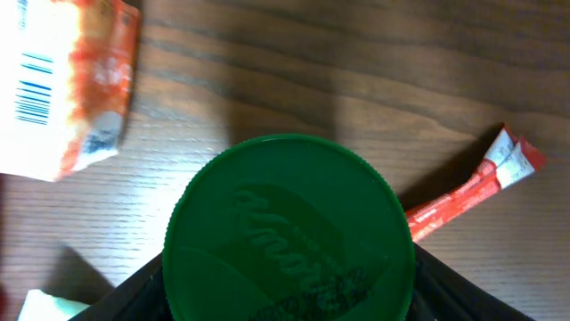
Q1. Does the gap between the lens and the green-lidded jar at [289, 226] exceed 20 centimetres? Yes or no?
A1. No.

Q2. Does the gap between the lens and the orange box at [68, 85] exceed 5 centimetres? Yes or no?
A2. Yes.

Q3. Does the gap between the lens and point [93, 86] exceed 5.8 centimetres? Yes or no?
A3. Yes.

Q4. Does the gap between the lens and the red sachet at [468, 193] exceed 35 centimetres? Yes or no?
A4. No.

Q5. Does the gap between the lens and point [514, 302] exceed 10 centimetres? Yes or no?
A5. Yes.

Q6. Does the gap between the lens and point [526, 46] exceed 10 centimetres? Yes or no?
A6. Yes.

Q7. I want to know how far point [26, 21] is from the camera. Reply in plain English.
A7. The picture puts point [26, 21] at a depth of 9.1 centimetres.

